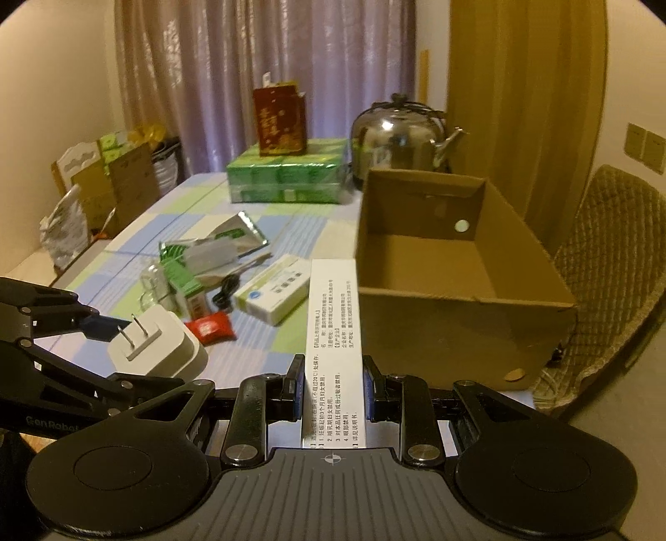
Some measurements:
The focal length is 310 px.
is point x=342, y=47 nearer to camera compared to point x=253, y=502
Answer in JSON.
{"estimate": false}
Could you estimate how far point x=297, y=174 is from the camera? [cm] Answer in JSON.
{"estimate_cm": 63.7}
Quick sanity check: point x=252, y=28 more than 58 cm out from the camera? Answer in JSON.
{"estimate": true}
